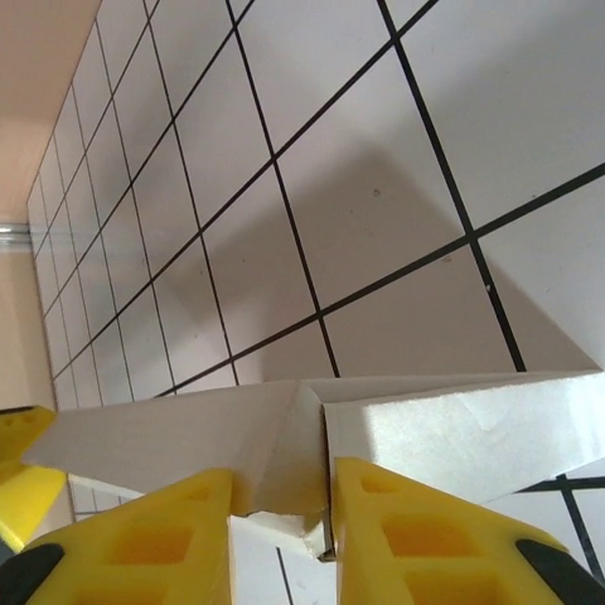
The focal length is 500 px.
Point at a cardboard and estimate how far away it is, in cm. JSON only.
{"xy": [480, 437], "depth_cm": 12.8}
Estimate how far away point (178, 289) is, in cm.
41.3
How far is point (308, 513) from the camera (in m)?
0.092
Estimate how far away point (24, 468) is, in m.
0.227
